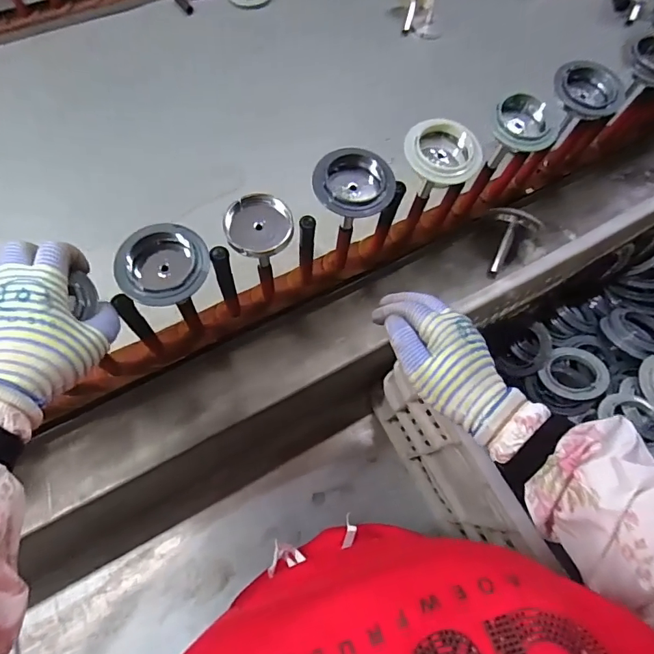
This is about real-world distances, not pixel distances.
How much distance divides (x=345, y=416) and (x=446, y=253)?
29.2cm

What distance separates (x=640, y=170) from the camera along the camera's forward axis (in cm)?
70.4

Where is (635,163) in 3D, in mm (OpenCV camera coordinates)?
(503, -267, 737)

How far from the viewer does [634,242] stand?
64.3 centimetres

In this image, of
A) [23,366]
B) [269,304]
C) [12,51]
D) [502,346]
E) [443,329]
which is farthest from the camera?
[12,51]

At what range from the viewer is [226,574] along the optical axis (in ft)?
2.08

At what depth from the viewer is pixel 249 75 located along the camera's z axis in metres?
0.86

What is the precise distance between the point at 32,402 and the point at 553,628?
0.34 meters

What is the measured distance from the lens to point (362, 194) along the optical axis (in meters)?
0.45

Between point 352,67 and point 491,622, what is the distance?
0.89m

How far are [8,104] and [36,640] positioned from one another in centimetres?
77.4

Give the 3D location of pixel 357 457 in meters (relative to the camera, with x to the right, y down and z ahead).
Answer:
(0.048, 0.209, 0.725)

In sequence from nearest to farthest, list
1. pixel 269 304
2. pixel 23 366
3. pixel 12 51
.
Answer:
pixel 23 366 < pixel 269 304 < pixel 12 51

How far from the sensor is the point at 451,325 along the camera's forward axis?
16.25 inches

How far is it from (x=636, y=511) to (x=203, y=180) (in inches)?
33.85

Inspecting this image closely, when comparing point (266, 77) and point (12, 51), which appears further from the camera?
point (266, 77)

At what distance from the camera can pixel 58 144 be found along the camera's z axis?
0.76 m

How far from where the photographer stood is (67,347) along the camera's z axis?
1.109 ft

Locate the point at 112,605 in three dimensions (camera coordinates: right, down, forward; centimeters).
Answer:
(-28.7, 37.2, 60.4)

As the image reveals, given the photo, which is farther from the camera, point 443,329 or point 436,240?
point 436,240

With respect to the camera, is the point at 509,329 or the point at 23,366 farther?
the point at 509,329

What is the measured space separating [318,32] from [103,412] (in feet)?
2.46

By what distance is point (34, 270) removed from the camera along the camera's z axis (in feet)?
1.14
